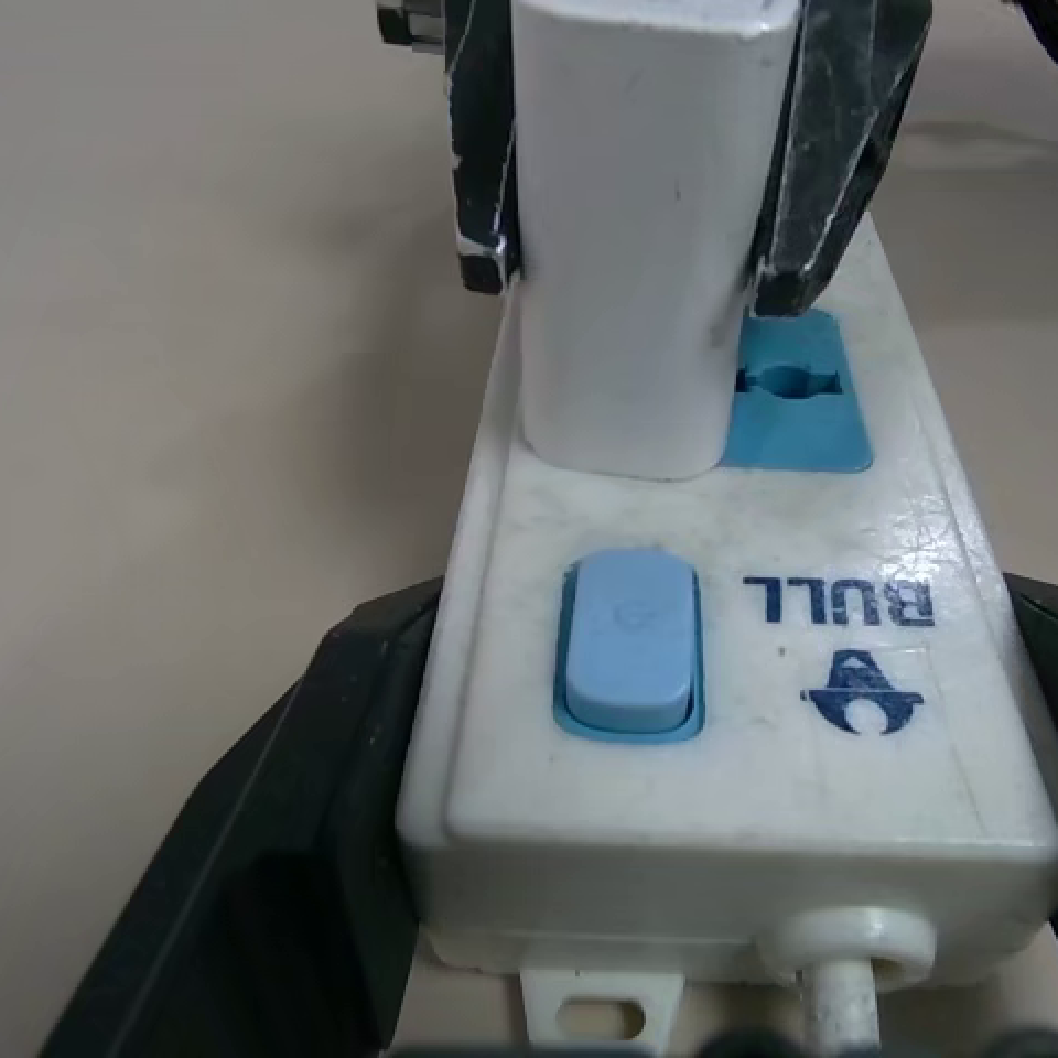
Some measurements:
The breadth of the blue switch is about twelve millimetres.
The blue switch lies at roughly seventy-five millimetres from the camera.
